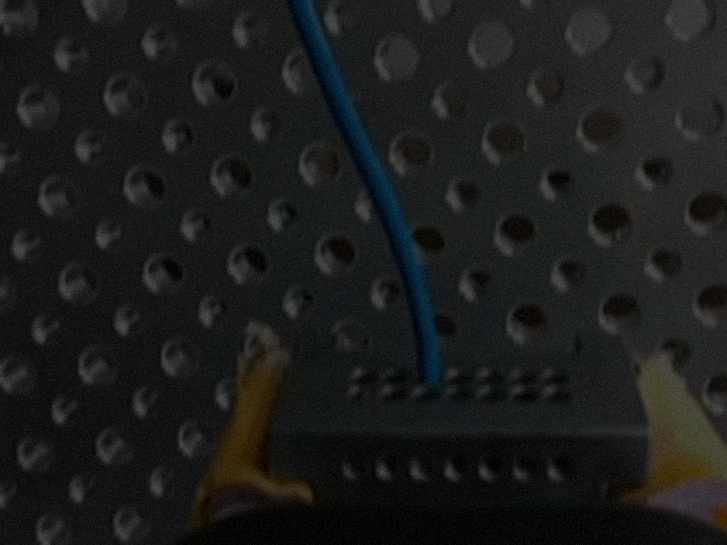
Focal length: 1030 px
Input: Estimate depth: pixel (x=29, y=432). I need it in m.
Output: 0.253 m
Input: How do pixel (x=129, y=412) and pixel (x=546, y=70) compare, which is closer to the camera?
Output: pixel (x=546, y=70)
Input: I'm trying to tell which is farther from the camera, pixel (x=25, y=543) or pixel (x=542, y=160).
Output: pixel (x=25, y=543)
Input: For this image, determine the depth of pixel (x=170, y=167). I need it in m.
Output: 0.230 m
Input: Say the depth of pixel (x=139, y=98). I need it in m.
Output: 0.232 m
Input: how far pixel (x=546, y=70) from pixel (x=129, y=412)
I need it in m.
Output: 0.123 m
